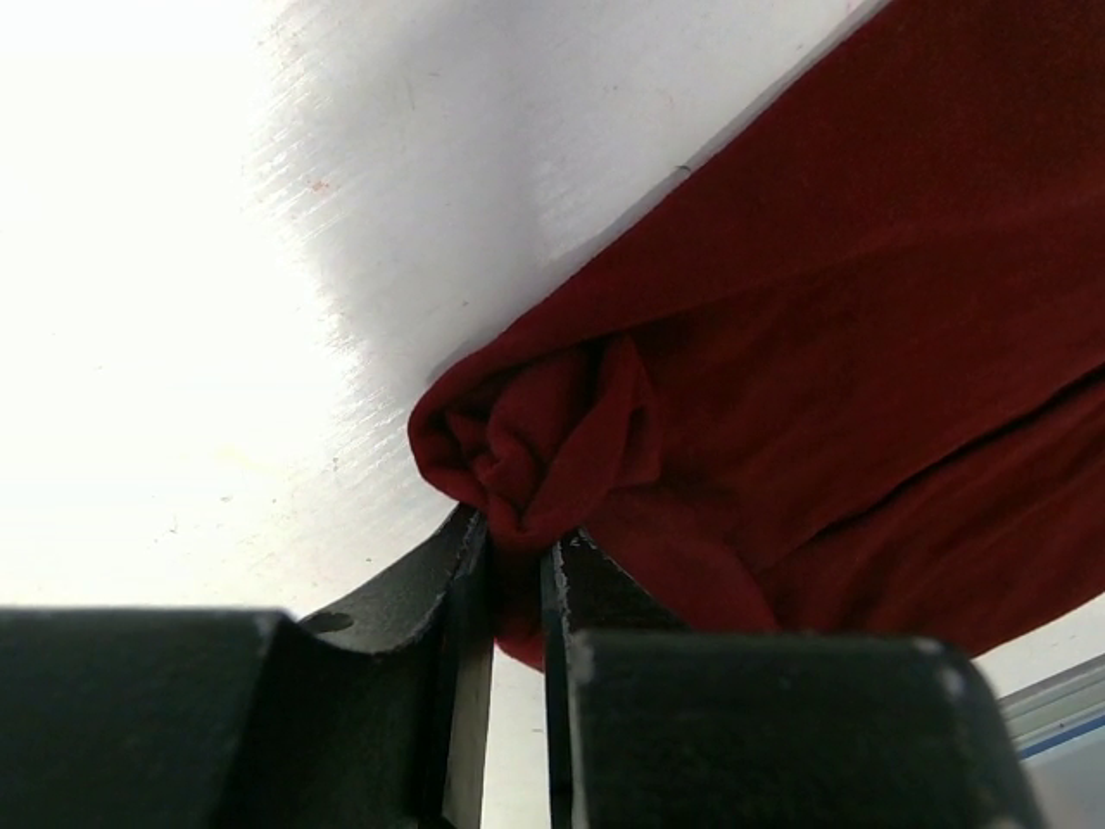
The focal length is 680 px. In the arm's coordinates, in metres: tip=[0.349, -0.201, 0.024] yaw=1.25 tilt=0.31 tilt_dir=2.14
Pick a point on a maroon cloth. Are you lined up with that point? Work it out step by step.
Maroon cloth: at (815, 398)
Spot straight below the gripper: (523, 499)
Offset right in the picture ≈ 0.071 m
Offset up in the picture ≈ 0.013 m
Picture right, in the arm's axes = (cos(yaw), sin(yaw)) = (cos(1.25), sin(1.25)) = (0.315, 0.949)
Picture up, in the arm's axes = (-sin(yaw), cos(yaw)) = (-0.949, 0.315)
Move = offset right · picture right + offset up · picture up = 0.071 · (0.315, 0.949) + 0.013 · (-0.949, 0.315) = (0.010, 0.071) m
Target = tip + move = (0.349, -0.201) + (0.010, 0.071) = (0.359, -0.130) m
Distance to move = √(0.010² + 0.071²) = 0.072 m
Lined up (within 0.02 m)? 0.072 ≥ 0.02, so no
